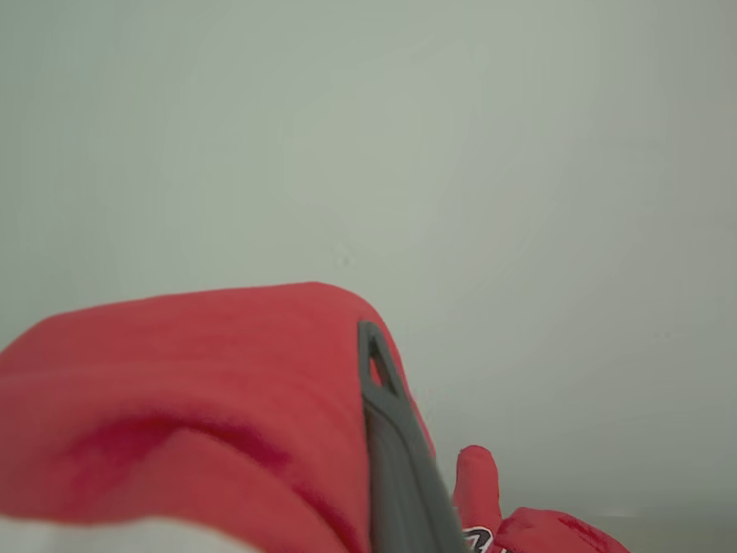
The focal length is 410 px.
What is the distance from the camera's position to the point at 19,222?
23.88 inches

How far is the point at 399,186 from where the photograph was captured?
0.620 meters

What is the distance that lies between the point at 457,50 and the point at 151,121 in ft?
1.499

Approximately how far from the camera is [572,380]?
67.2 cm

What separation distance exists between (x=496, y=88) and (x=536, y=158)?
0.116 metres

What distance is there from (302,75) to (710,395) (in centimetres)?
85.3

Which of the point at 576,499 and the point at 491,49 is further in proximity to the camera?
the point at 576,499

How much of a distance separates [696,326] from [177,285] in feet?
2.792

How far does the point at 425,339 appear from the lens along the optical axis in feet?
2.147

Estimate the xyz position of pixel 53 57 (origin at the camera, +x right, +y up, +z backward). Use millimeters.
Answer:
(-463, 323, -579)

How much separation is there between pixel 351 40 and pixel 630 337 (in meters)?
0.634

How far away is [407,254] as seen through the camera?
635 mm

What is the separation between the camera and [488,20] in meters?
0.589

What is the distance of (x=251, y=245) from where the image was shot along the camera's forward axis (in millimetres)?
626

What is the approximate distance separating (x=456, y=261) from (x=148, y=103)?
0.517m

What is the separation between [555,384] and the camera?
67.2 cm

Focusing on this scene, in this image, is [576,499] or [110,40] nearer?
[110,40]

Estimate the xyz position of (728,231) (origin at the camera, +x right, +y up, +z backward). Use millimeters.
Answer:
(567, 71, -636)

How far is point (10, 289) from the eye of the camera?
61.8 centimetres

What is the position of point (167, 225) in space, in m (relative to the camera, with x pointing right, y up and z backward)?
(-0.313, 0.079, -0.617)
